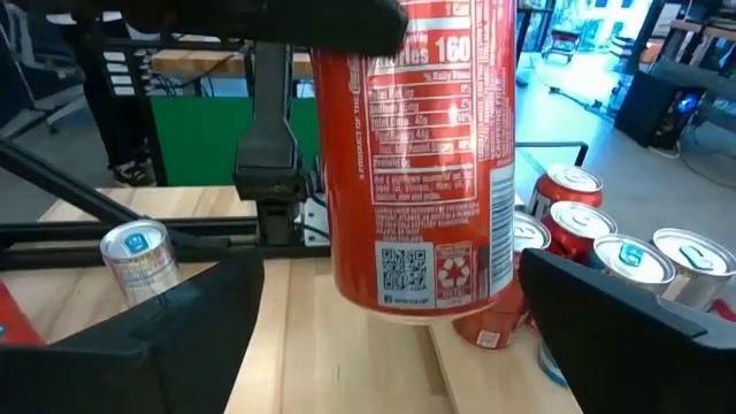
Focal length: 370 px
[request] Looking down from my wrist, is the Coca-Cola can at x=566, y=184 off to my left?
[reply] no
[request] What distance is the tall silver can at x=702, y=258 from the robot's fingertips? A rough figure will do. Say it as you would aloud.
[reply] twenty-eight centimetres
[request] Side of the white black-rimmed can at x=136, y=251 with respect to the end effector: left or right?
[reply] left
